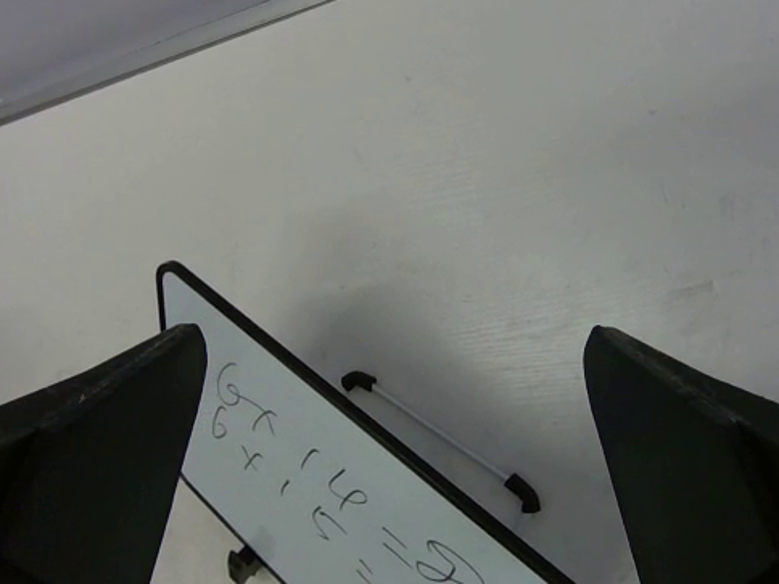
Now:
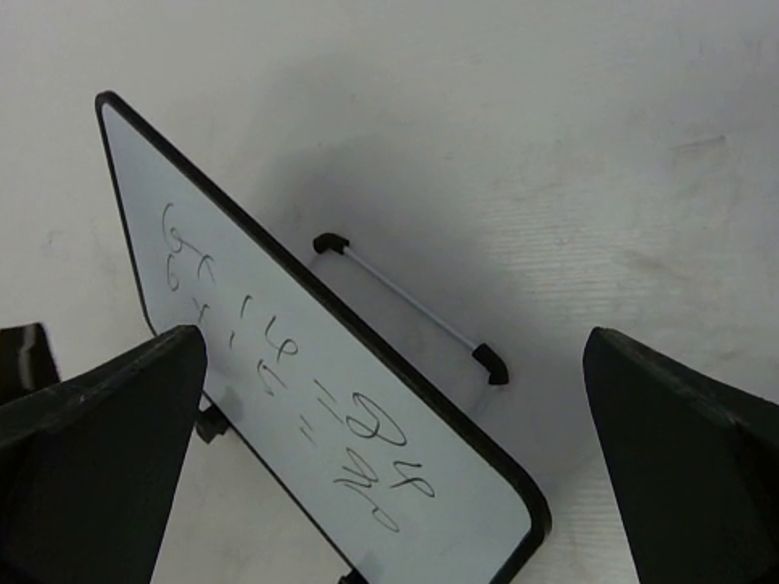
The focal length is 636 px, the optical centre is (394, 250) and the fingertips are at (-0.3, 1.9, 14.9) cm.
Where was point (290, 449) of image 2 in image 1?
out of view
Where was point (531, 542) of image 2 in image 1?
out of view
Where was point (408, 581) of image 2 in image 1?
out of view
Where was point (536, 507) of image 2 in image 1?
out of view
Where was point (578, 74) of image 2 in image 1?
[580, 228]
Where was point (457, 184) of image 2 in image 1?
[477, 324]
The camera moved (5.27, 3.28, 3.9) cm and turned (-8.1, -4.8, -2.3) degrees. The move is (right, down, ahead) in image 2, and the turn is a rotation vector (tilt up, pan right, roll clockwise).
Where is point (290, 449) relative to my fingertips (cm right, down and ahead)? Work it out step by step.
In image 1: out of view, so can't triangulate
Estimated depth ≈ 35.7 cm
Right of the camera = (x − centre x) × depth ÷ focal length = (290 − 394) × 35.7 ÷ 636 = -5.8 cm
Down from the camera = (y − centre y) × depth ÷ focal length = (449 − 250) × 35.7 ÷ 636 = 11.2 cm
Offset = (right, down, depth) − fingertips = (-5.8, 11.2, 35.7) − (-0.3, 1.9, 14.9) = (-5.5, 9.3, 20.8) cm
Is that point where the fingertips would close? no
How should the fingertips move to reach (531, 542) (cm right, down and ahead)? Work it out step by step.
In image 1: out of view, so can't triangulate
Estimated depth ≈ 21.1 cm
Right of the camera = (x − centre x) × depth ÷ focal length = (531 − 394) × 21.1 ÷ 636 = 4.5 cm
Down from the camera = (y − centre y) × depth ÷ focal length = (542 − 250) × 21.1 ÷ 636 = 9.7 cm
Offset = (right, down, depth) − fingertips = (4.5, 9.7, 21.1) − (-0.3, 1.9, 14.9) = (4.8, 7.8, 6.2) cm
Is that point where the fingertips would close? no
